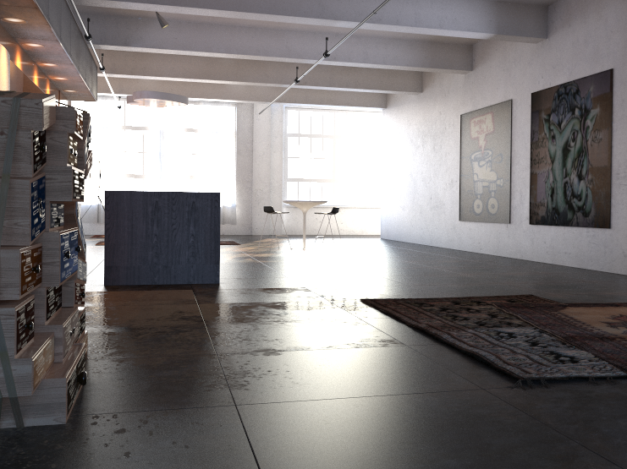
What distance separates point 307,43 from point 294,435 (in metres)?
11.5

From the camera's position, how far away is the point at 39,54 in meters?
9.87

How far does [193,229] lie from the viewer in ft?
26.2

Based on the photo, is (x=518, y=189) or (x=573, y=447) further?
(x=518, y=189)

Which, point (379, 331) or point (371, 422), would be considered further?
point (379, 331)

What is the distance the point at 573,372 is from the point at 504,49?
10114 mm

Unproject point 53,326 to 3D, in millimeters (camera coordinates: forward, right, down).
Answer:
(3197, -1053, 375)

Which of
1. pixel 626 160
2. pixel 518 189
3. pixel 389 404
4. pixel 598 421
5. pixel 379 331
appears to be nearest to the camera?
pixel 598 421

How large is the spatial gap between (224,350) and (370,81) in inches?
515

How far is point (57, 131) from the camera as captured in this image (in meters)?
3.33

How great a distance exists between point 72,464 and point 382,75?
15047 mm

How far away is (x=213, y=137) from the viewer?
21612 millimetres

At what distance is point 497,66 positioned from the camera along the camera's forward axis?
1294cm

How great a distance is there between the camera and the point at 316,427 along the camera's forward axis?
281 cm

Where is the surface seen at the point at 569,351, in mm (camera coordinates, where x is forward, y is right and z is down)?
(4065, 1420, 652)

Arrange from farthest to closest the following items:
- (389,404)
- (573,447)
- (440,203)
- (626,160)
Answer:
1. (440,203)
2. (626,160)
3. (389,404)
4. (573,447)

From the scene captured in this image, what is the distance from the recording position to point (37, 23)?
8.16m

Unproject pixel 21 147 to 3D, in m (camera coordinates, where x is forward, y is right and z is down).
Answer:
(2.92, -1.08, -0.33)

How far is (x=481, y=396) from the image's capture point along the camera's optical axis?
10.5ft

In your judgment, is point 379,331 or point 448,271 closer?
point 379,331

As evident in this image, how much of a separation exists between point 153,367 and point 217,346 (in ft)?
1.96

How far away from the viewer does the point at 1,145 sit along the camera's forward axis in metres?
2.90

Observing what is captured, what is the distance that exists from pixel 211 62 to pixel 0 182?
13.6m
